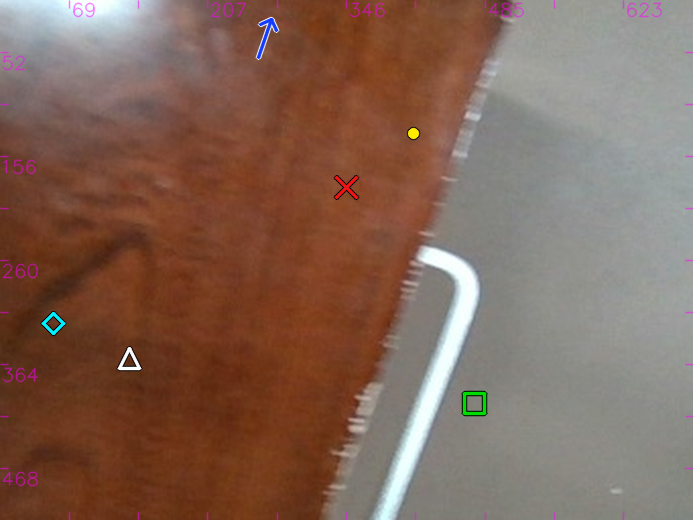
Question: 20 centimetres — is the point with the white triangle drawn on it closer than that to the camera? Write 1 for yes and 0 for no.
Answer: 0

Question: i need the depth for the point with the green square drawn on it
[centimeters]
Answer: approx. 51.1 centimetres

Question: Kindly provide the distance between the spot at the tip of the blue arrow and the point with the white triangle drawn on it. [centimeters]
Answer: approx. 13.1 centimetres

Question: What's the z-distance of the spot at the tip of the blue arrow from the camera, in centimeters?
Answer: approx. 27.2 centimetres

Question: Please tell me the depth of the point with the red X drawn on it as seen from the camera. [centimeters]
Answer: approx. 28.0 centimetres

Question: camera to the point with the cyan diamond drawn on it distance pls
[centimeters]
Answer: approx. 28.4 centimetres

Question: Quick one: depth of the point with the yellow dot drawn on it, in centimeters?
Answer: approx. 27.8 centimetres

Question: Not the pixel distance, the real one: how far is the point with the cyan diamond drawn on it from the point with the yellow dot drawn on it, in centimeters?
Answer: approx. 14.8 centimetres

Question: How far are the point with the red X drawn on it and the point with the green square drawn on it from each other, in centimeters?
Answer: approx. 27.2 centimetres

